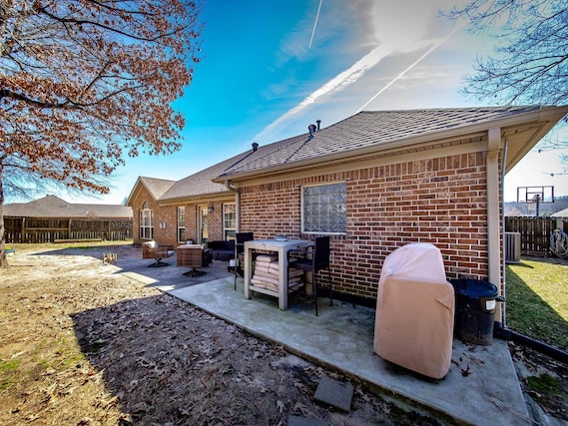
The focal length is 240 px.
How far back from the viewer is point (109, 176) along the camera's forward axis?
9.70 m

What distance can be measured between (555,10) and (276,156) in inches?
249

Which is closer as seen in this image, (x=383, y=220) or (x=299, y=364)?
(x=299, y=364)

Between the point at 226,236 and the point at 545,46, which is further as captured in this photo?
the point at 226,236

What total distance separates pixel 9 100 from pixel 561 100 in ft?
48.2

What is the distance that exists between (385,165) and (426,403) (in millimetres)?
3353

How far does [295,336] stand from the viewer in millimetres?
3263

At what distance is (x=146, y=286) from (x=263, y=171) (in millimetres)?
4156

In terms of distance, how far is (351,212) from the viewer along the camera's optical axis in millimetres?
4610

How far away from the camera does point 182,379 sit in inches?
98.6

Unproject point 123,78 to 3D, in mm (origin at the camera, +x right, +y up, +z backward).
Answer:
(-4852, 4071, -7016)

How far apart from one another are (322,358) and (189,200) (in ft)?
34.5

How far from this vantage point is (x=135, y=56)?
6974mm

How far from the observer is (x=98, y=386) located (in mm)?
2398

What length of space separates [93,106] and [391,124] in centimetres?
882

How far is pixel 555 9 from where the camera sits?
15.5 ft

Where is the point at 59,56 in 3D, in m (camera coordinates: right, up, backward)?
(-6.30, 4.40, -6.48)

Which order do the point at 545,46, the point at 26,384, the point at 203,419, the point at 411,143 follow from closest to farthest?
the point at 203,419
the point at 26,384
the point at 411,143
the point at 545,46

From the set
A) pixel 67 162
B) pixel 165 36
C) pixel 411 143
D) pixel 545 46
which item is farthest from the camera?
pixel 67 162

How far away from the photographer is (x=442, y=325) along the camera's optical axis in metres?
2.37

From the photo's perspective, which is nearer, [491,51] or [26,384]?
[26,384]

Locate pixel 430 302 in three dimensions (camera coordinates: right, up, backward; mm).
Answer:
(1469, -899, -2401)

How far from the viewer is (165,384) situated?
2427 millimetres
